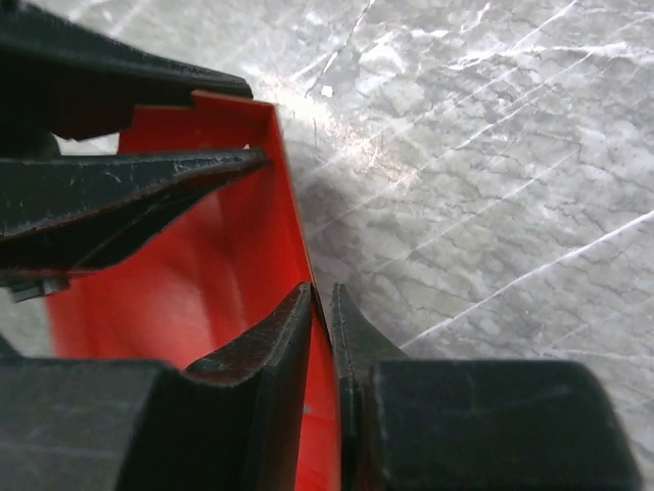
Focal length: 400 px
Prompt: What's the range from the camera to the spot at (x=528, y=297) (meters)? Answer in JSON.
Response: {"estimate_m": 0.198}

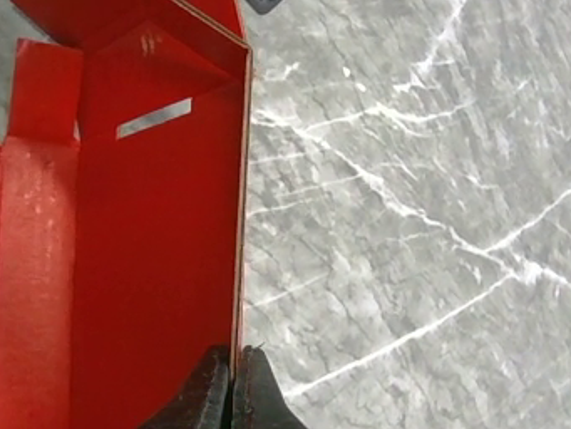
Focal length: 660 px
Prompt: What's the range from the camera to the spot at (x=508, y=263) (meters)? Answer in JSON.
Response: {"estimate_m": 0.371}

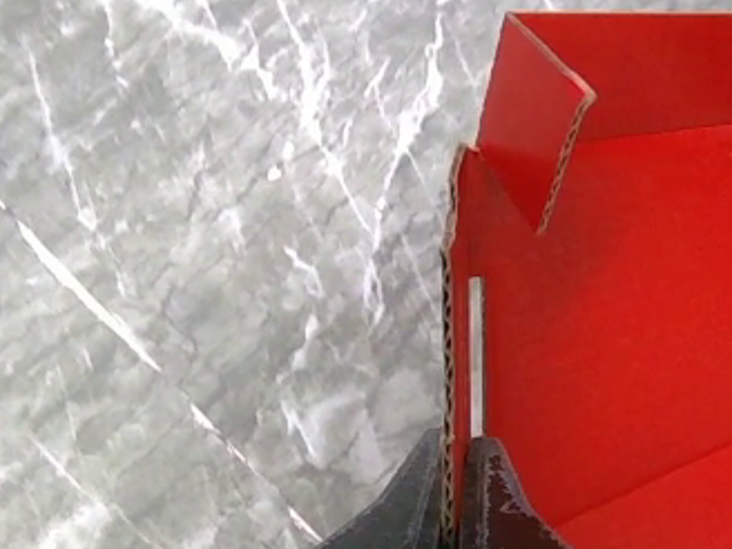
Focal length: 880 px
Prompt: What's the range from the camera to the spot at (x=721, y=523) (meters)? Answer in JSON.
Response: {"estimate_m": 0.202}

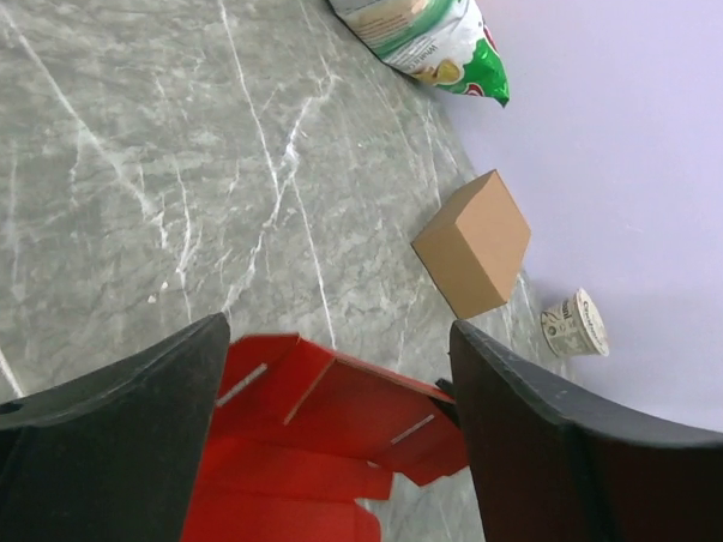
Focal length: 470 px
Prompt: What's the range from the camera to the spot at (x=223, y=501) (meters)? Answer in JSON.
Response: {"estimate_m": 0.221}

